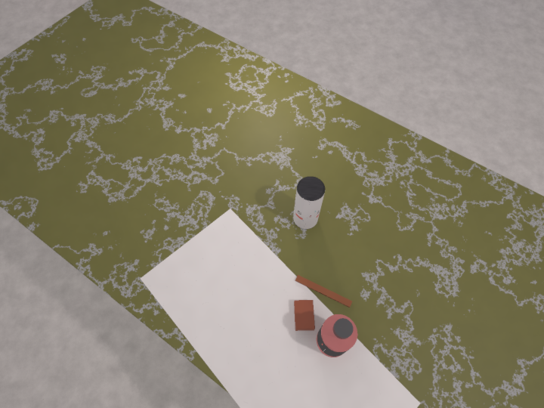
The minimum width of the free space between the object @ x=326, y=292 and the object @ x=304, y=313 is 2.3 cm.
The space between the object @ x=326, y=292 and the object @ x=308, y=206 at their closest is 10.2 cm.
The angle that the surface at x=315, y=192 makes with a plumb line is 89°.
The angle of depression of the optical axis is 62°.
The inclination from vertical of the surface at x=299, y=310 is 89°.
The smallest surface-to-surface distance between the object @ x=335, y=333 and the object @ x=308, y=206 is 19.8 cm.
